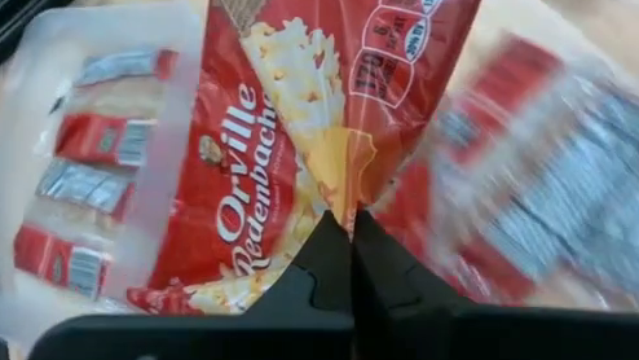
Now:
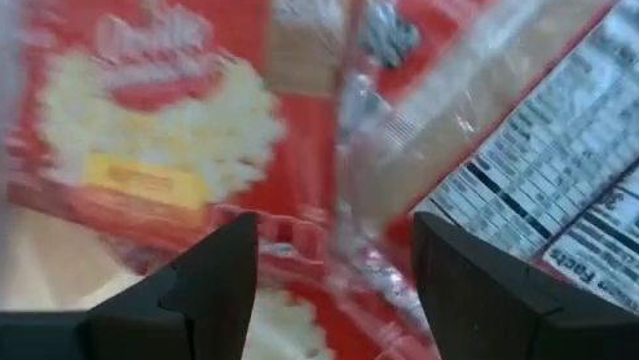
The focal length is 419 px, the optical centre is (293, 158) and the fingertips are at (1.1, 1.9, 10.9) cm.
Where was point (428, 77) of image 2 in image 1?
[487, 153]
